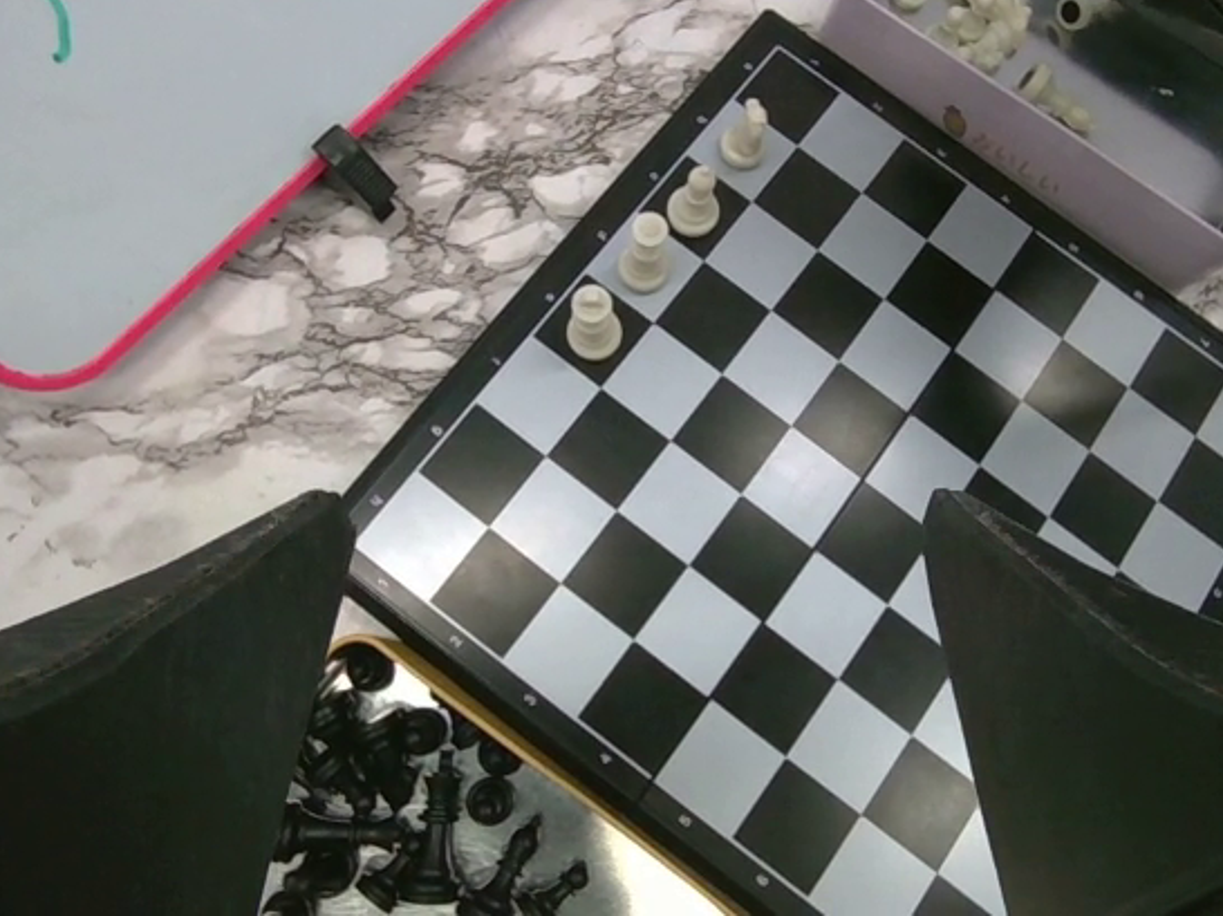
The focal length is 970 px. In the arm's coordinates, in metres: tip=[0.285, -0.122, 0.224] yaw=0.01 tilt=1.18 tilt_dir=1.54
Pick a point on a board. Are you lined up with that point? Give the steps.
Board: pixel (635, 513)
Where the gripper would land, going straight down: (602, 612)
Error right in the image ≈ 0.010 m
Error up in the image ≈ 0.034 m
Image right, in the arm's axes = (cos(yaw), sin(yaw)) = (cos(0.01), sin(0.01)) = (1.000, 0.010)
Image up, in the arm's axes = (-sin(yaw), cos(yaw)) = (-0.010, 1.000)
Move = error right × image right + error up × image up = 0.010 × (1.000, 0.010) + 0.034 × (-0.010, 1.000) = (0.010, 0.034) m
New position = tip + move = (0.285, -0.122) + (0.010, 0.034) = (0.295, -0.088) m
Distance to move = √(0.010² + 0.034²) = 0.035 m
Lined up (within 0.02 m)? 0.035 ≥ 0.02, so no
